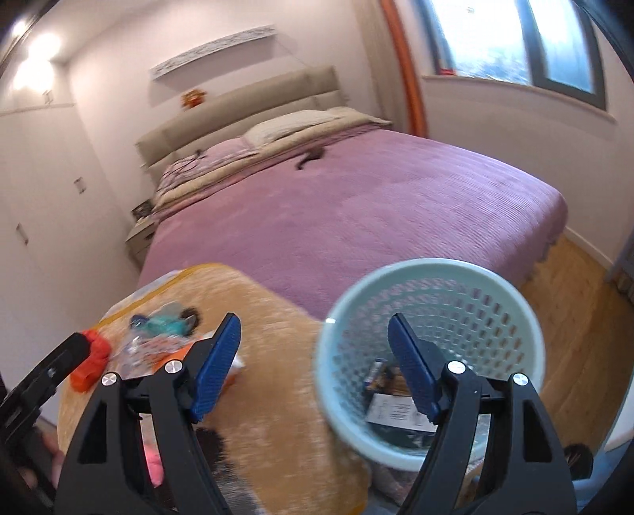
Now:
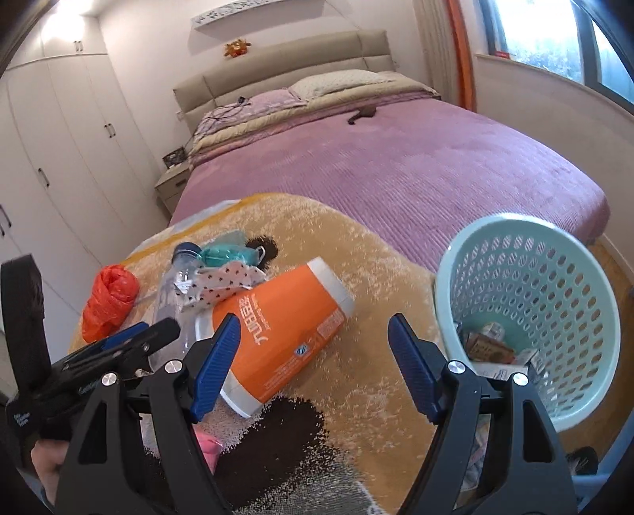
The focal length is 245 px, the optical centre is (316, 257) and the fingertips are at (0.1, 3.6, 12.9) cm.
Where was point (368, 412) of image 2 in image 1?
[253, 440]
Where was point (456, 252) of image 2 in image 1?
[344, 308]
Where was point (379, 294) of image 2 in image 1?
[264, 354]
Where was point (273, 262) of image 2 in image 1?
[196, 329]
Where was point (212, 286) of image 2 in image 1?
[149, 352]
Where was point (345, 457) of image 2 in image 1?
[239, 470]
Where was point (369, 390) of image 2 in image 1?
[253, 424]
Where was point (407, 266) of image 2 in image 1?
[295, 327]
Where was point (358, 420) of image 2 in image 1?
[247, 445]
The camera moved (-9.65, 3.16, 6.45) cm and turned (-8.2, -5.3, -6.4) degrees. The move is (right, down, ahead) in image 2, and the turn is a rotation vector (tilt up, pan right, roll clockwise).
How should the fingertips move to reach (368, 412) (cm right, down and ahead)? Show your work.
Match in image 1: (253, 440)
Lens distortion: too large to triangulate
Estimated depth ≈ 14.1 cm
Right of the camera ≈ 3.5 cm
Down from the camera ≈ 10.7 cm
From the fingertips = (right, down, depth) − fingertips = (3.5, 10.7, 14.1) − (0.1, 3.6, 12.9) = (3.4, 7.1, 1.2) cm
Is that point where the fingertips would close? no
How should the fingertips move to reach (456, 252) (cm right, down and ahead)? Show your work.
Match in image 1: (344, 308)
Lens distortion: too large to triangulate
Estimated depth ≈ 23.3 cm
Right of the camera ≈ 15.0 cm
Down from the camera ≈ -0.5 cm
From the fingertips = (right, down, depth) − fingertips = (15.0, -0.5, 23.3) − (0.1, 3.6, 12.9) = (14.9, -4.1, 10.4) cm
Is that point where the fingertips would close? no
